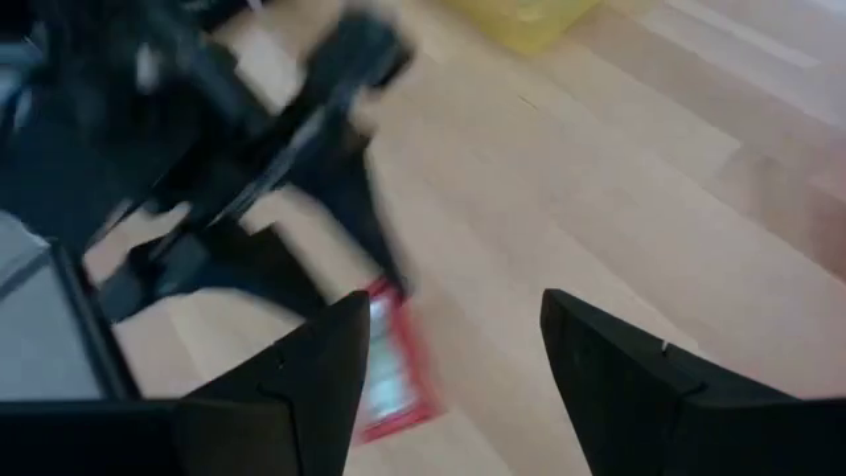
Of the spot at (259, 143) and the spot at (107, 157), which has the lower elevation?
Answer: the spot at (259, 143)
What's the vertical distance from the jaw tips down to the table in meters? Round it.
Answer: approximately 0.20 m
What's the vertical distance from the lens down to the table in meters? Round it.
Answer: approximately 0.31 m
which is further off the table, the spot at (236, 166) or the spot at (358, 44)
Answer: the spot at (358, 44)
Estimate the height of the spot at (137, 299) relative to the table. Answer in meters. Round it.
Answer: approximately 0.16 m
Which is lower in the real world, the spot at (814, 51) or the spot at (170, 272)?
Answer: the spot at (814, 51)
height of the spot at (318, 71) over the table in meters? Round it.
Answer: approximately 0.20 m
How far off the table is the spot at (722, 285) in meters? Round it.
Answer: approximately 0.00 m
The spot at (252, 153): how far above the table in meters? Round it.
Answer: approximately 0.18 m
